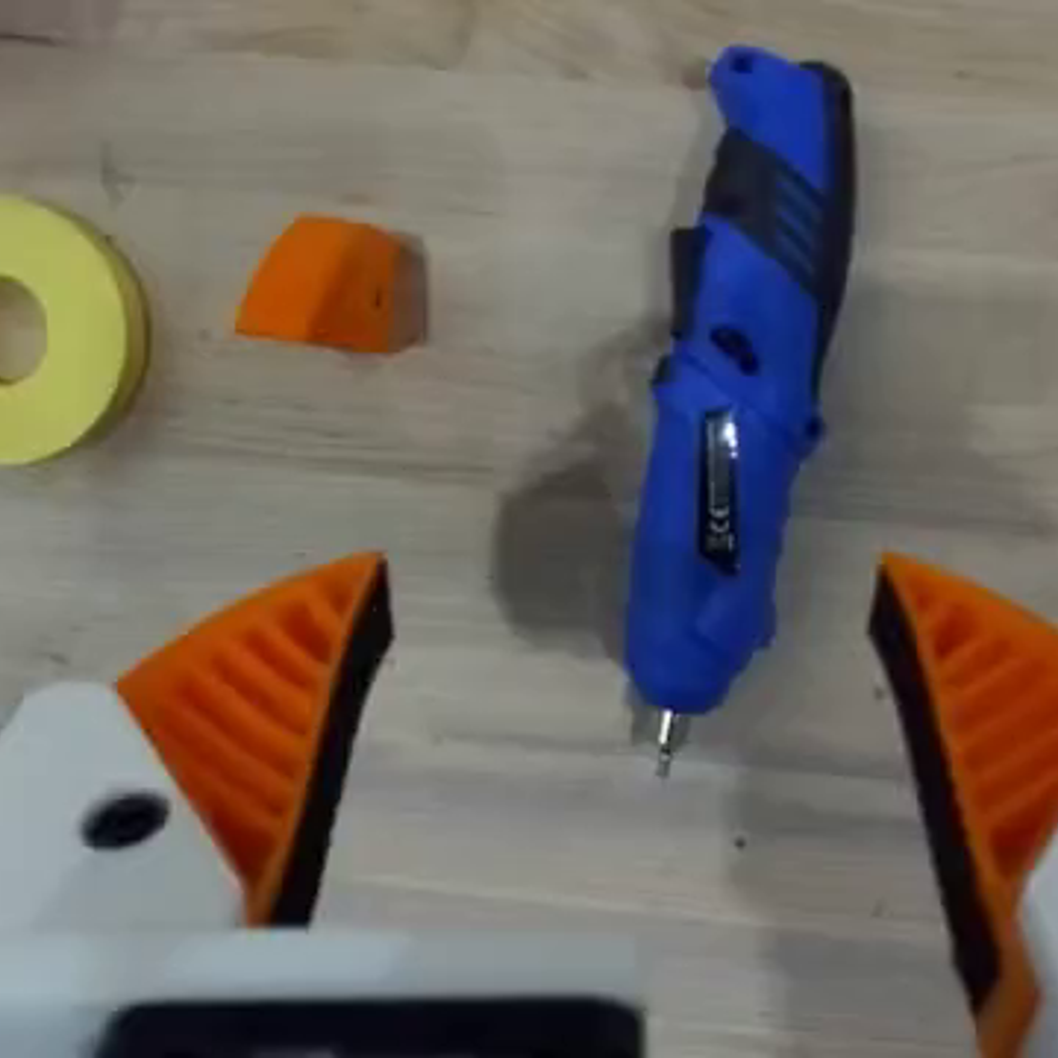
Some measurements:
the screwdriver at (x=742, y=383) overall length - 20.4 centimeters
the screwdriver at (x=742, y=383) grasp width - 5.4 centimeters
